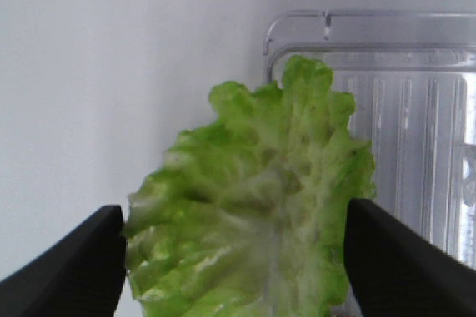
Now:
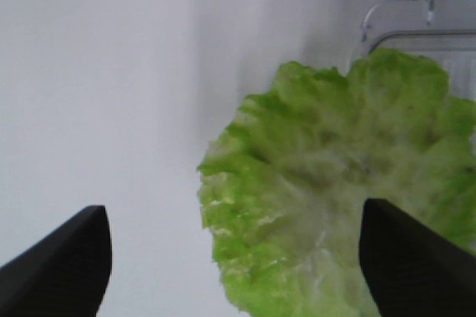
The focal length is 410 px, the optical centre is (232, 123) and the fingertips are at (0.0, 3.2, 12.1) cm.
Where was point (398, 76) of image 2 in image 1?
[302, 81]
